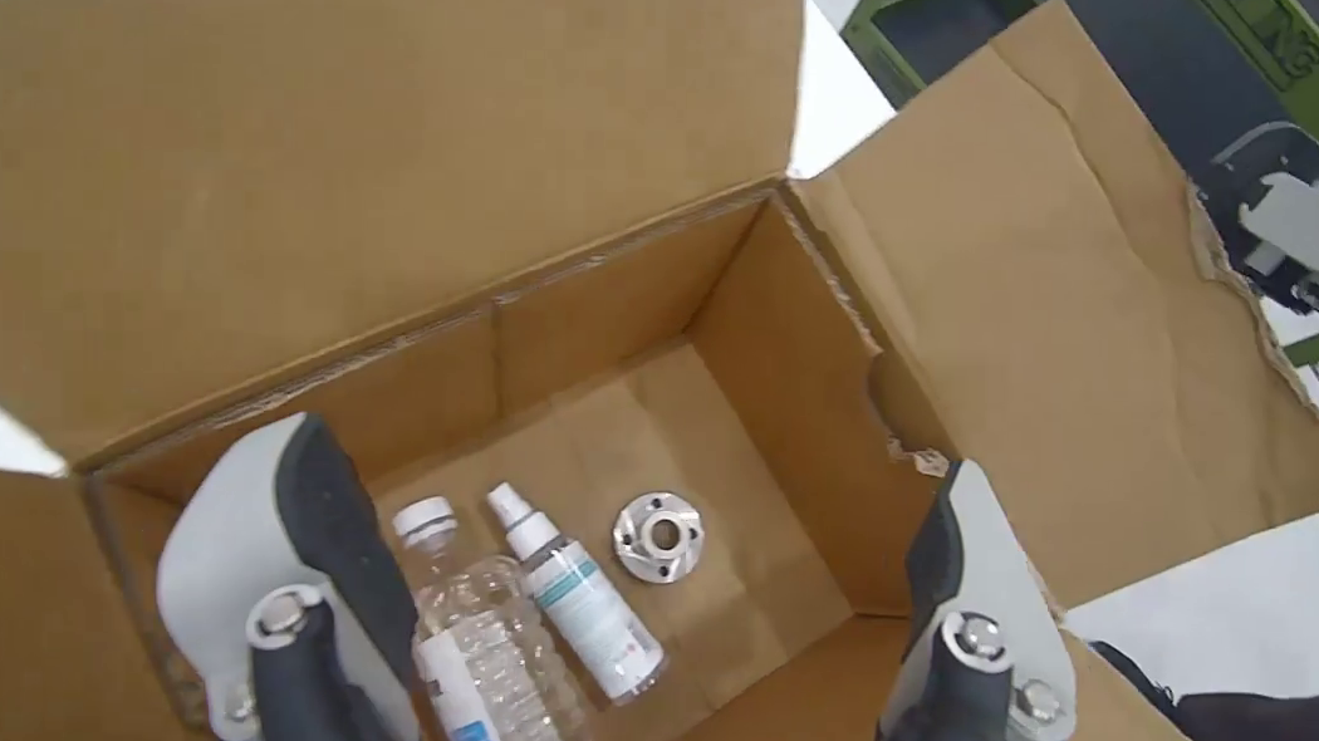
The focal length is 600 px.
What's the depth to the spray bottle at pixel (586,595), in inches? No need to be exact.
13 in
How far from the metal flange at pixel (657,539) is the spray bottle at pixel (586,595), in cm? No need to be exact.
6 cm
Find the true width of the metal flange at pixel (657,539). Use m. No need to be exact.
0.06 m
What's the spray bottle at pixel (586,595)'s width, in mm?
38 mm
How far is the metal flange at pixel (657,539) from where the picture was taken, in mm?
366 mm
